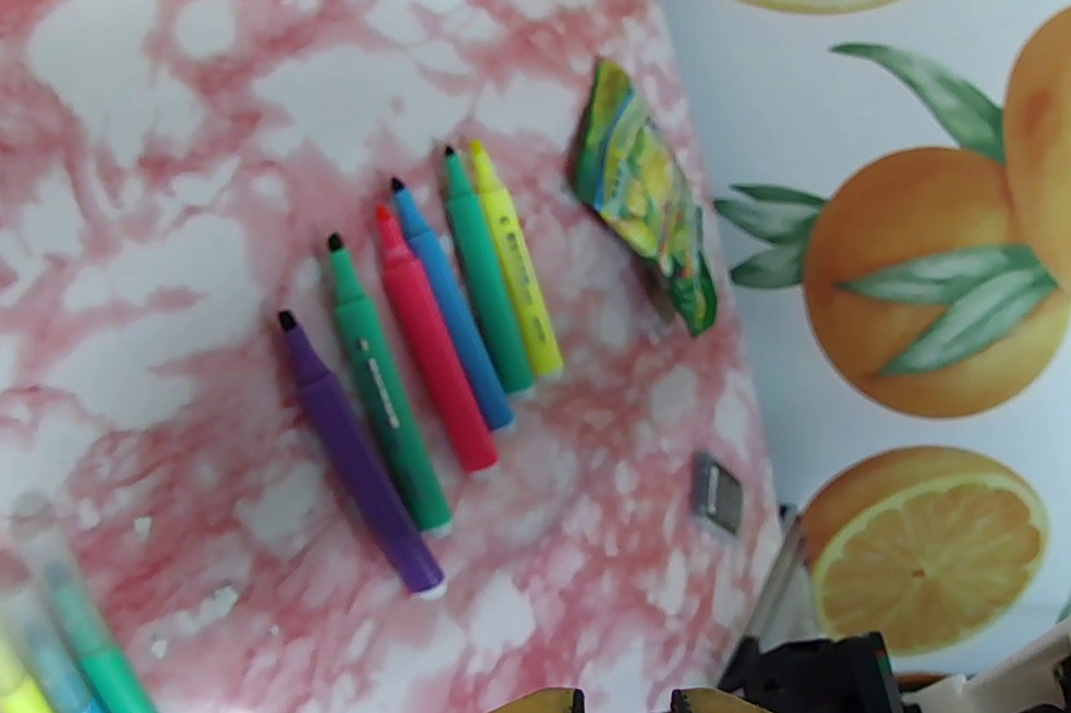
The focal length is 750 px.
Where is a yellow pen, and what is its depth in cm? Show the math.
Pixel: (537, 329)
Opposite edges: (478, 141), (550, 375)
Span in pixels = sqrt((550 - 478)**2 + (375 - 141)**2) = 245 px
True span ~ 11.8 cm
Depth = focal length * true span / span in pixels = 750 * 11.8 / 245 = 36.1 cm
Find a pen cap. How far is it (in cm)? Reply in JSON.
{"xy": [41, 543], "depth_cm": 14.3}
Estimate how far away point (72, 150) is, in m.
0.16
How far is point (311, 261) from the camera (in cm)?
25.1
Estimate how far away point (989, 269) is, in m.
0.63
